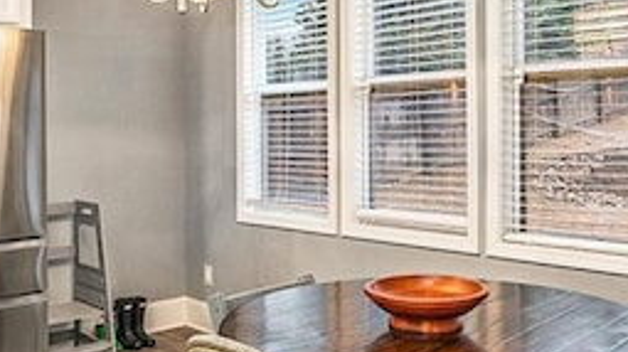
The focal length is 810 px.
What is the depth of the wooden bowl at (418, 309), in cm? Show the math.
Edge pixels: (364, 293), (488, 293)
True size ~ 33.8 cm
Size in pixels = 488 - 364 = 124 px
Depth = focal length * true size / size in pixels = 810 * 33.8 / 124 = 220.8 cm
